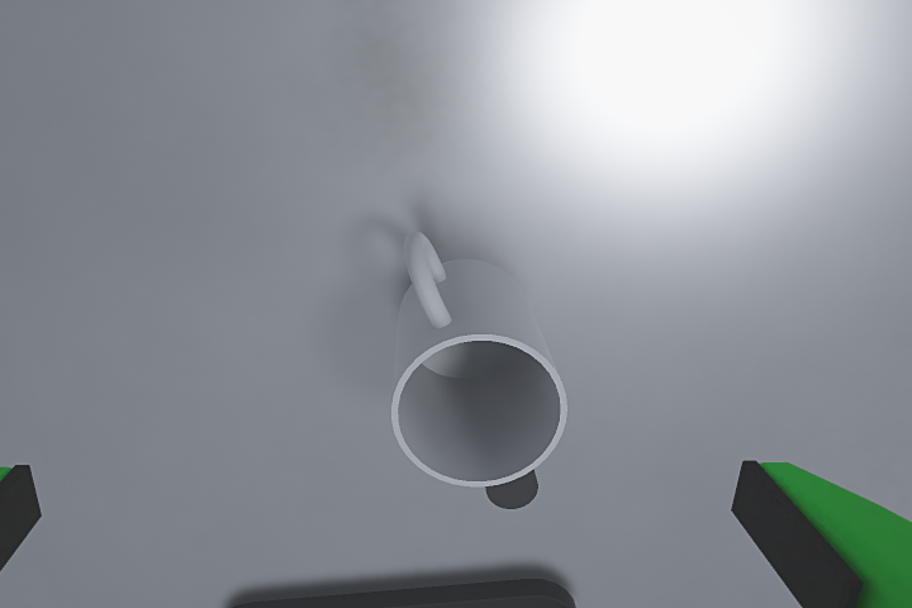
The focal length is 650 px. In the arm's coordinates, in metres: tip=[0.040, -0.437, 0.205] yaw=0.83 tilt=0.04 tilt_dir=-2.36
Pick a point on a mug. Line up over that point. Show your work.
Mug: pixel (471, 385)
Where the gripper would land: (412, 160)
Error right in the picture ≈ 0.037 m
Error up in the picture ≈ -0.133 m
Picture right, in the arm's axes = (cos(yaw), sin(yaw)) = (cos(0.83), sin(0.83)) = (0.675, 0.738)
Picture up, in the arm's axes = (-sin(yaw), cos(yaw)) = (-0.738, 0.675)
Move = error right * picture right + error up * picture up = 0.037 * (0.675, 0.738) + (-0.133) * (-0.738, 0.675) = (0.123, -0.062) m
Goal = tip + move = (0.040, -0.437) + (0.123, -0.062) = (0.163, -0.499) m
Distance to move = sqrt(0.123^2 + (-0.062)^2) = 0.138 m
Lined up before moving (within 0.02 m)? 0.138 >= 0.02, so no
